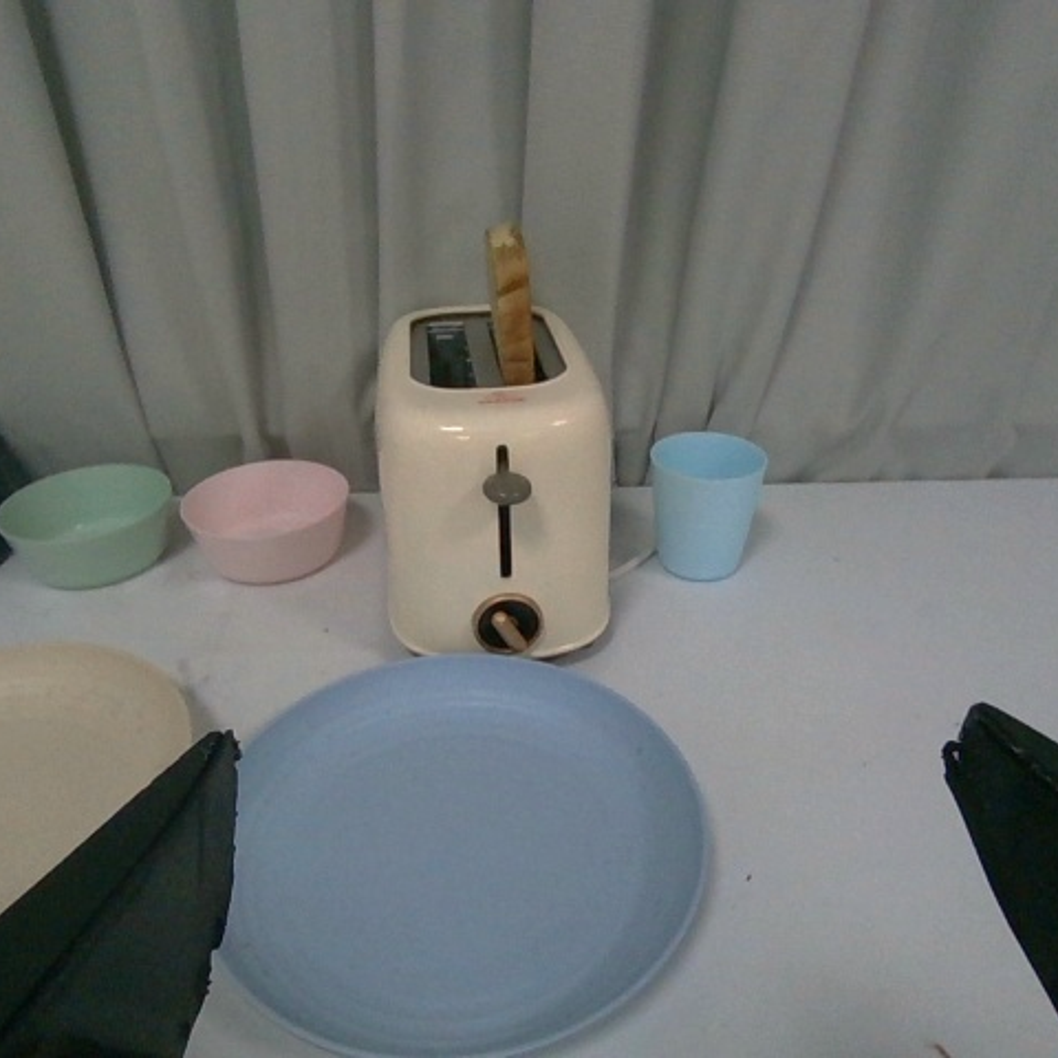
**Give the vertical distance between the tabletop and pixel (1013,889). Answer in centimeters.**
25.4

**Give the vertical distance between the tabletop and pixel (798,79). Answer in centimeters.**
30.8

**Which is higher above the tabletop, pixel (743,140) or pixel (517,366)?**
pixel (743,140)

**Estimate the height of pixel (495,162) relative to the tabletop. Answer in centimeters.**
26.0

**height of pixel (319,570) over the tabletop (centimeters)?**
0.0

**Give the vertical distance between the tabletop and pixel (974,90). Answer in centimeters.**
29.9

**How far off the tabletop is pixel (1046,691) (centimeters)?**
0.0

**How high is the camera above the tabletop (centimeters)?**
33.1

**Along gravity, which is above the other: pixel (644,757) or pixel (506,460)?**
pixel (506,460)

